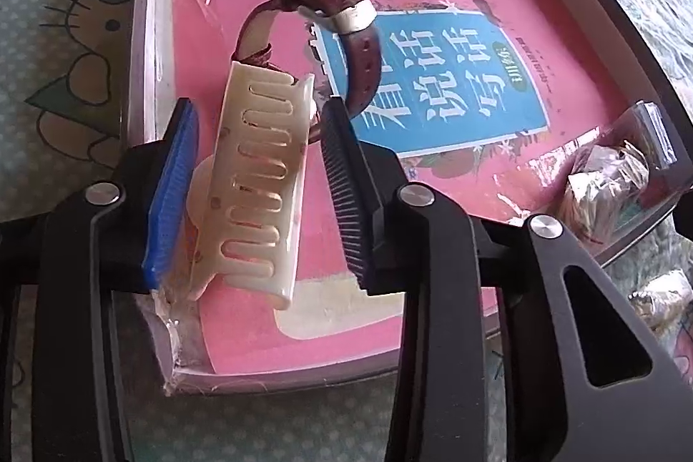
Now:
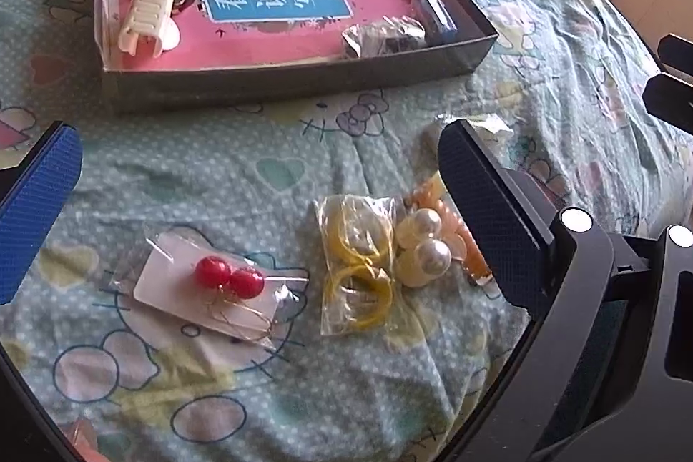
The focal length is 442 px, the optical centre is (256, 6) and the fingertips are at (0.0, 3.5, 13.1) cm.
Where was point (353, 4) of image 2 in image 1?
[549, 104]
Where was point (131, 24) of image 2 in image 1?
[223, 263]
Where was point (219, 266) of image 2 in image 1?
out of view
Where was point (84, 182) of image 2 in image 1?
out of view
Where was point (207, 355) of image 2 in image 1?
out of view
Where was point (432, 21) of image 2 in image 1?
[655, 150]
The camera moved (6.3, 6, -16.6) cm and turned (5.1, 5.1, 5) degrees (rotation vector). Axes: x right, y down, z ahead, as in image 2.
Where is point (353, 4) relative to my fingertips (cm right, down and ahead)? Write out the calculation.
Same point in image 1: (549, 104)
Lens distortion: too large to triangulate
Estimated depth ~ 37.1 cm
Right of the camera ~ 8.3 cm
Down from the camera ~ -0.1 cm
From the fingertips = (right, down, depth) - fingertips = (8.3, -0.1, 37.1) - (0.0, 3.5, 13.1) = (8.3, -3.6, 24.0) cm
Between the fingers? no
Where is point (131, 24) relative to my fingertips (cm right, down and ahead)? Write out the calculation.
Same point in image 1: (223, 263)
Lens distortion: large, but it mostly cancels out here
Corrected for the turn = (223, 263) rotated by (-5.1, -5.1, -5) degrees = (206, 325)
Parallax in y = 325 - 24 = 301 px
Pixels from centre = 325 - 6 = 319 px
Depth = (focal length * move down - pixels from centre * move ahead) / parallax = (442 * 6 - 319 * (-16.6)) / 301 = (2652 - (-5295.4)) / 301 = 7947.4 / 301 = 26.4 cm
Right of the camera = (x - centre x) * depth / focal length = (131 - 256) * 26.4 / 442 = -7.5 cm
Down from the camera = (y - centre y) * depth / focal length = (24 - 6) * 26.4 / 442 = 1.1 cm
From the fingertips = (right, down, depth) - fingertips = (-7.5, 1.1, 26.4) - (0.0, 3.5, 13.1) = (-7.5, -2.4, 13.3) cm
Between the fingers? no
